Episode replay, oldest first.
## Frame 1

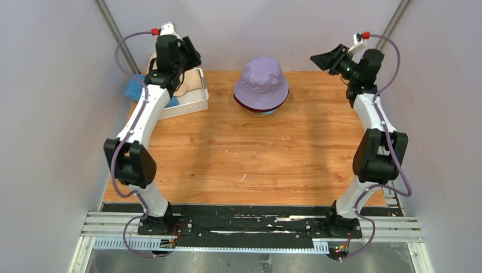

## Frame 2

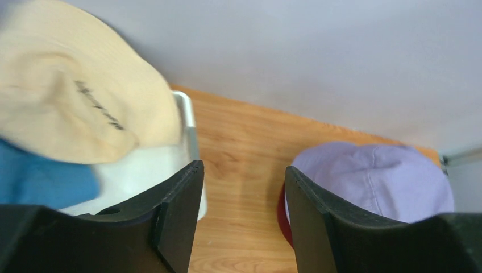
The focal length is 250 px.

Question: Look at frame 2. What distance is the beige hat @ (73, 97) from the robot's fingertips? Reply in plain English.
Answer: Estimated at 305 mm.

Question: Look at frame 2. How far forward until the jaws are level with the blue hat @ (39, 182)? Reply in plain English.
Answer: 76 mm or so.

